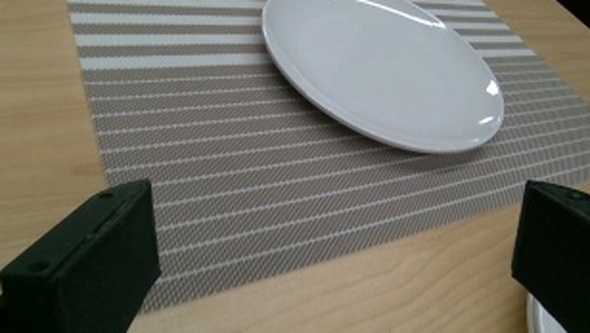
Please tell me the depth of the surface at [85, 106] as seen from the camera. Reply in plain English.
The distance between the lens and the surface at [85, 106] is 229 mm.
how far away is the surface at [401, 2] from the camera in this shot
Reply in plain English.
The depth of the surface at [401, 2] is 388 mm.
Q: distance between the surface at [271, 113] and the surface at [401, 2]? Reply in plain English.
Straight-line distance, the surface at [271, 113] to the surface at [401, 2]: 203 mm.
What's the 3D distance the surface at [462, 312] to the surface at [567, 29]? Reply in plain English.
The Euclidean distance from the surface at [462, 312] to the surface at [567, 29] measures 475 mm.
Depth of the surface at [451, 54] from the viewer? Reply in plain English.
The camera is separated from the surface at [451, 54] by 370 mm.
Which one is farther, camera-wise: the surface at [567, 29] or the surface at [566, 286]? Reply in plain English.
Of the surface at [567, 29] and the surface at [566, 286], the more remote from the camera is the surface at [567, 29].
Is it more than 600 mm from the camera to the surface at [271, 113]?
nope
